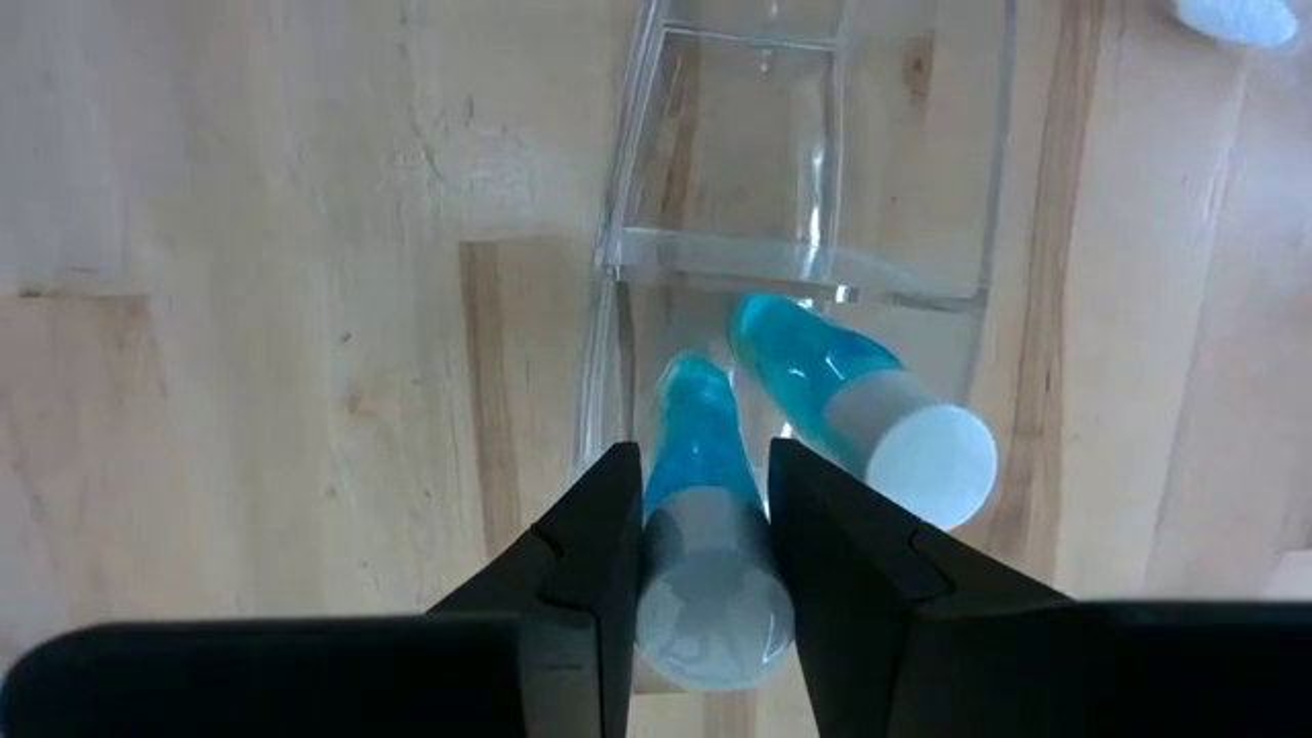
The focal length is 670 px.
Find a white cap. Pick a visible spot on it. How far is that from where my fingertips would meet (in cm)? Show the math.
Where the fingertips would meet: at (717, 476), depth ≈ 10.9 cm
White cap: at (712, 601), depth ≈ 8.4 cm
Ahead = object depth − fingertip depth = 8.4 − 10.9 = -2.5 cm
Right of the fingertips ≈ -0.3 cm
Down from the fingertips ≈ 1.2 cm
Total distance = √(ahead² + right² + down²) = √((-2.5)² + (-0.3)² + 1.2²) = 2.8 cm
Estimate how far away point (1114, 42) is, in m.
0.179
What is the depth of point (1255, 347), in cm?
20.4
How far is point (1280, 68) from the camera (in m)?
0.183
